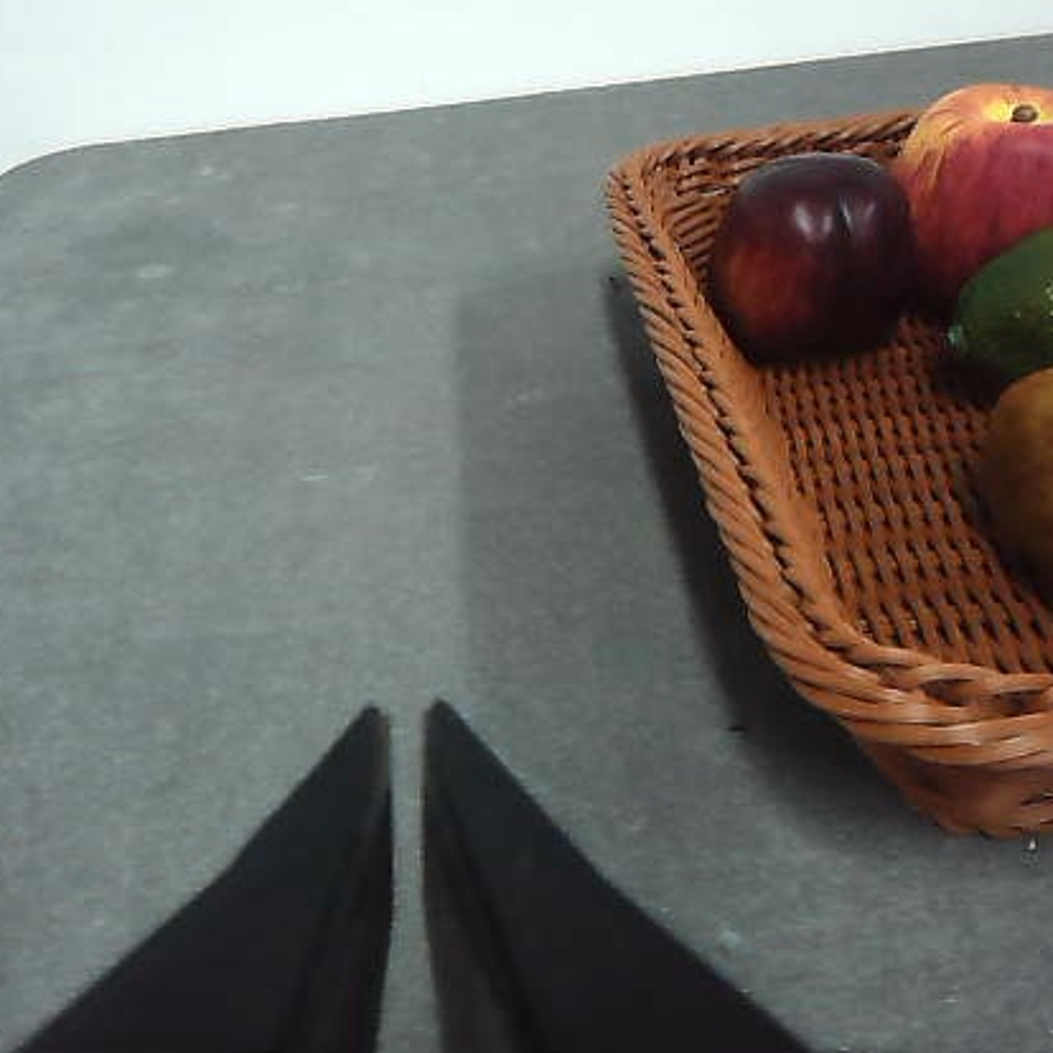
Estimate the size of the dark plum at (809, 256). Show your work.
Physical size ≈ 6.3 cm
Opposite edges: (798, 157), (822, 357)
Size in pixels = √((822 − 798)² + (357 − 157)²) = 201 px
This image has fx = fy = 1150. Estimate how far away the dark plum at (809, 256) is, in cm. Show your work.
Depth = focal length × physical size ÷ size in pixels = 1150 × 6.3 ÷ 201 = 36.0 cm
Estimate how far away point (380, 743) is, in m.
0.11
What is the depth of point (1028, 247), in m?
0.33
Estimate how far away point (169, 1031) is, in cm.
7.0
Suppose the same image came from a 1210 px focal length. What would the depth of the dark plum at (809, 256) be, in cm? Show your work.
Depth = focal length × physical size ÷ size in pixels = 1210 × 6.3 ÷ 201 = 37.9 cm
